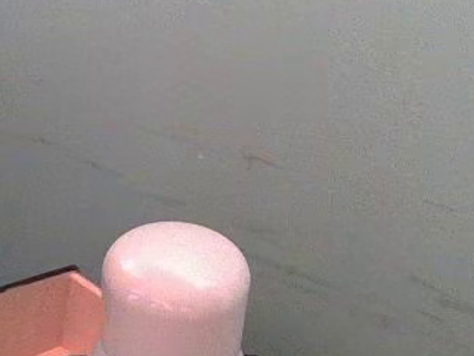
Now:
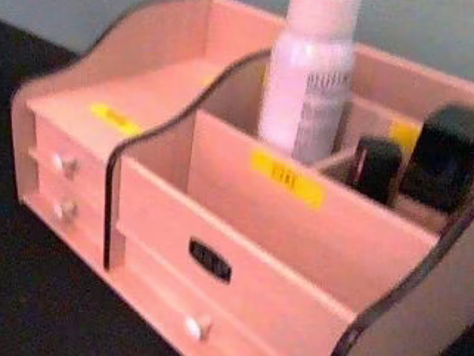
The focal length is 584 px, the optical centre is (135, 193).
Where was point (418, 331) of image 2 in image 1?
out of view
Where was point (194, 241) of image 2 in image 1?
out of view
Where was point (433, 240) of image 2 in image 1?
out of view
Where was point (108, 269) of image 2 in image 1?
out of view
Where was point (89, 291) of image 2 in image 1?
out of view
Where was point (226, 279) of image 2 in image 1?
out of view
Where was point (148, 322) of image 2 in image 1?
out of view
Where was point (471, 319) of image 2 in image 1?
out of view
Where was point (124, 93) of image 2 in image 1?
out of view
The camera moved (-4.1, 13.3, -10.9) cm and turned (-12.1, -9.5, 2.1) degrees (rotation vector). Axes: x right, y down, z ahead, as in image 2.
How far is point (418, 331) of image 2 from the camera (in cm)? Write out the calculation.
Match in image 1: out of view, so can't triangulate
Estimated depth ≈ 27.7 cm
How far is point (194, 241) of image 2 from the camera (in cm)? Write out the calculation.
Match in image 1: out of view, so can't triangulate
Estimated depth ≈ 30.1 cm
